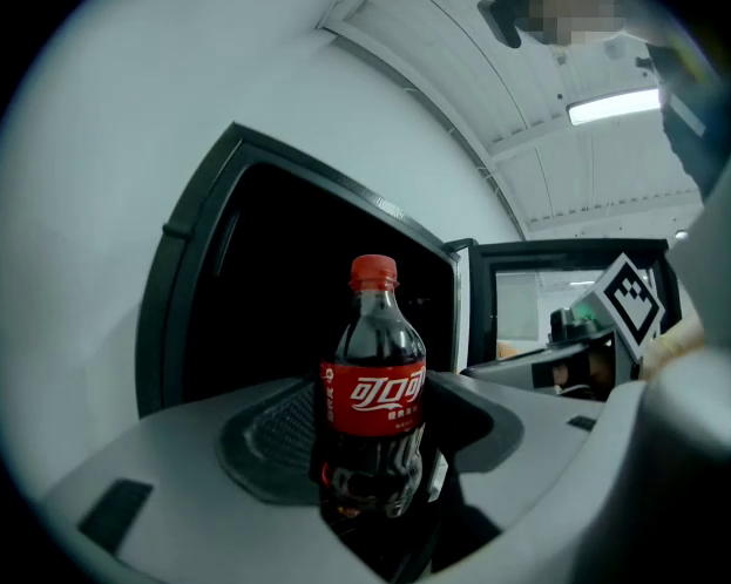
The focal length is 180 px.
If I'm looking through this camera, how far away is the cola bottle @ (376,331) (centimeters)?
7.8 cm
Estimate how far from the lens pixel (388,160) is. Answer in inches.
28.4 in
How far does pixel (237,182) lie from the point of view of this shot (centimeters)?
10.2 cm
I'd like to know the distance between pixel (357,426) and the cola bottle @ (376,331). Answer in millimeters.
43 mm
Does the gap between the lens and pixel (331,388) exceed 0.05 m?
yes
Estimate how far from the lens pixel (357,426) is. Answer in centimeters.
6.6 cm
